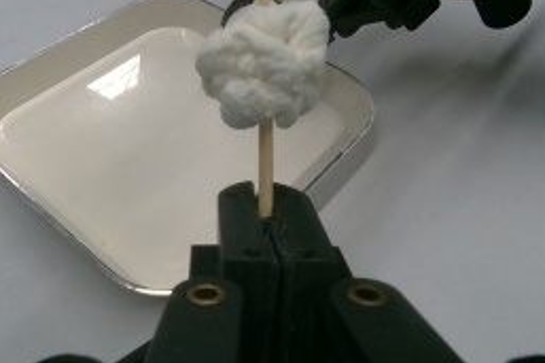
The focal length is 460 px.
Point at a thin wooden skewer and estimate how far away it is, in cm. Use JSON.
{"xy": [266, 160], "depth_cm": 9.7}
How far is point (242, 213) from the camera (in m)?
0.096
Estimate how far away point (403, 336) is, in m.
0.062
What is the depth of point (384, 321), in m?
0.065
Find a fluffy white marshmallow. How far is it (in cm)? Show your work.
Position in the image: (266, 60)
Edge pixels: (221, 111), (323, 9)
Size in the image = √((323 - 221)² + (111 - 9)²) = 144 px
Physical size ≈ 2.8 cm
Distance from the camera = focal length · physical size / size in the image = 460 · 2.8 / 144 = 8.9 cm
